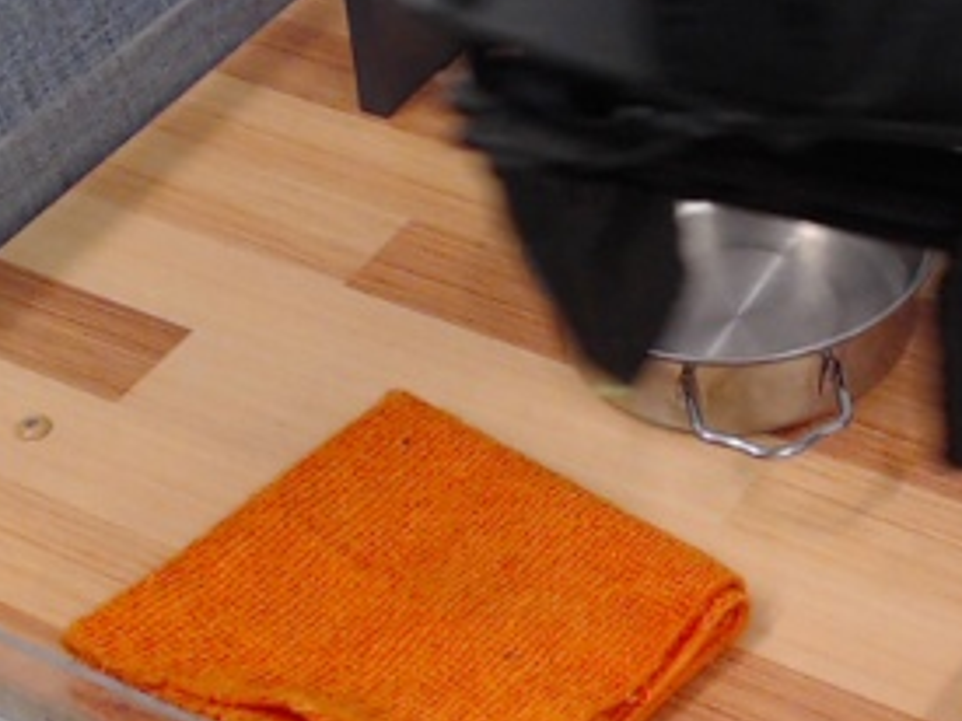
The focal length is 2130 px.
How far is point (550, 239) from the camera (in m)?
0.302
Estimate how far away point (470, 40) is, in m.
0.294
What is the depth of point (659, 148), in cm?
29.4
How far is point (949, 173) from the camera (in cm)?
28.4
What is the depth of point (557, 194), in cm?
29.4
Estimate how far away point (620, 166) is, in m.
0.299
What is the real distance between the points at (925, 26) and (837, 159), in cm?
2.2
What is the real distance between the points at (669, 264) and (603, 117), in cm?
4.1
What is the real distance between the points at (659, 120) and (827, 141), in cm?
2.4
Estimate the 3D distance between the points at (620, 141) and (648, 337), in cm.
4.4
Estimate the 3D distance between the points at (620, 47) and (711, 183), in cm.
2.6
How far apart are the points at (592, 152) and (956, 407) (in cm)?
6.2
